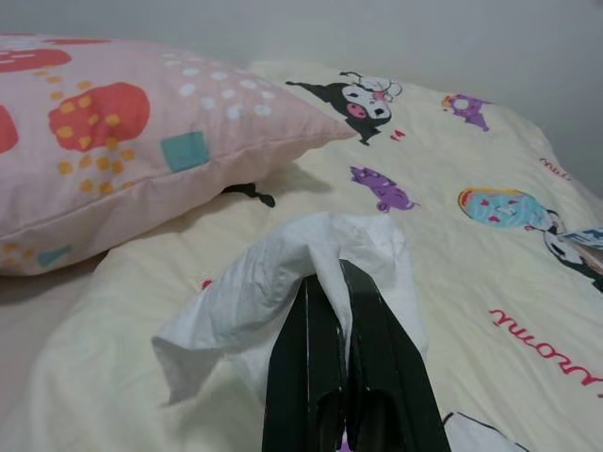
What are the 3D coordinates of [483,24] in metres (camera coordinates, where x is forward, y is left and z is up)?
(0.801, -0.391, 0.428)

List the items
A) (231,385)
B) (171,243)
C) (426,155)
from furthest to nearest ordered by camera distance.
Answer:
1. (426,155)
2. (171,243)
3. (231,385)

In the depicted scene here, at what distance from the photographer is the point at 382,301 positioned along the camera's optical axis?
8.2 cm

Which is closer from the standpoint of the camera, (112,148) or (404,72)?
(112,148)

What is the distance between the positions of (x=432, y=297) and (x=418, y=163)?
0.317 metres

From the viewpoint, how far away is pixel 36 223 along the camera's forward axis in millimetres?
258

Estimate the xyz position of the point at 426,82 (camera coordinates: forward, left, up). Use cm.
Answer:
(85.9, -28.5, 32.4)

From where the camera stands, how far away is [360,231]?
4.57 inches

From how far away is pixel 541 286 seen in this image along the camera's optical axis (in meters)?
0.421

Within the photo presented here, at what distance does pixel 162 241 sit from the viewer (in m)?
0.328

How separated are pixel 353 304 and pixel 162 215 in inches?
10.77

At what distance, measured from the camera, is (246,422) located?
235 mm

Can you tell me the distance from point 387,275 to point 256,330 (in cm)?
4.3

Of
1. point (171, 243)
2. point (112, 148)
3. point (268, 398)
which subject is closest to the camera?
point (268, 398)

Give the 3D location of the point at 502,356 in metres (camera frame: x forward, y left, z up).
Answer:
(0.334, -0.180, -0.120)

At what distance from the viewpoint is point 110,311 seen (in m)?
0.261

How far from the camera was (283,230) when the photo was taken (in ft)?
0.344

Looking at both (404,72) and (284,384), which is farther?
(404,72)

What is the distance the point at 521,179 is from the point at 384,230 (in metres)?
0.627

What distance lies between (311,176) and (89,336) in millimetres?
310

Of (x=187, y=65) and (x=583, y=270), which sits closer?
(x=187, y=65)

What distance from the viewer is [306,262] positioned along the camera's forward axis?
0.093 meters

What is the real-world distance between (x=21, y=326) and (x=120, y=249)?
0.295ft
